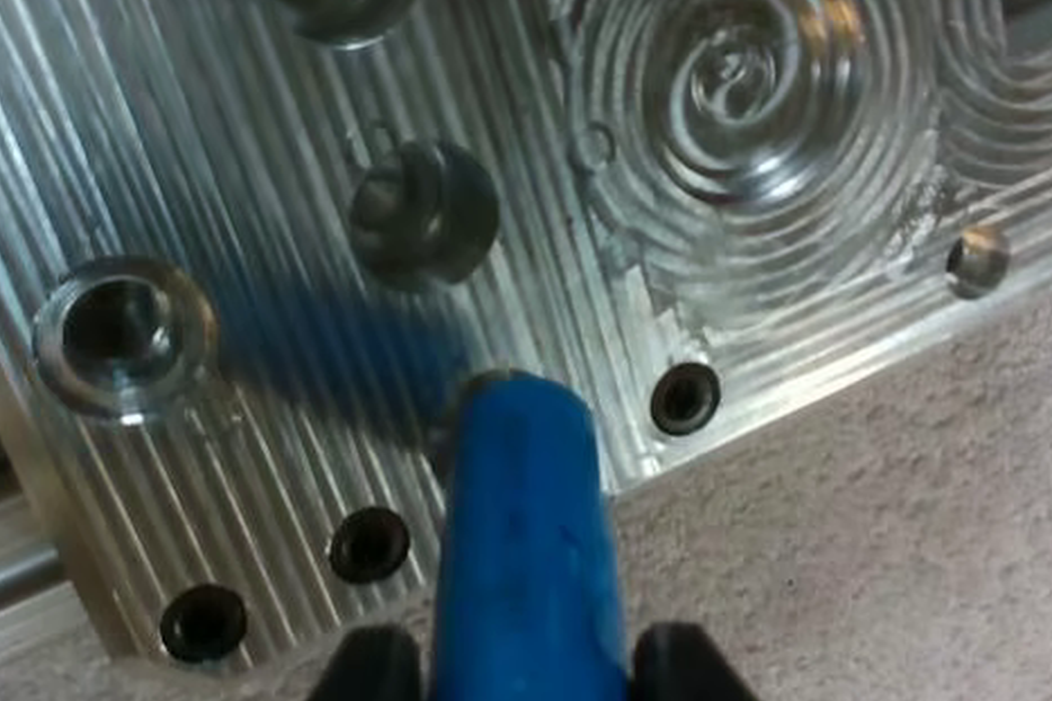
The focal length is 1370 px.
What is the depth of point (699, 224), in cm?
17.4
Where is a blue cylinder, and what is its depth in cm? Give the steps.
Position in the image: (530, 648)
Opposite edges: (435, 613), (620, 613)
Size in the image = 620 − 435 = 185 px
Physical size ≈ 1.5 cm
Depth = focal length × physical size / size in the image = 1370 × 1.5 / 185 = 11.1 cm
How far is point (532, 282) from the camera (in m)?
0.168
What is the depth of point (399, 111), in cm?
15.6
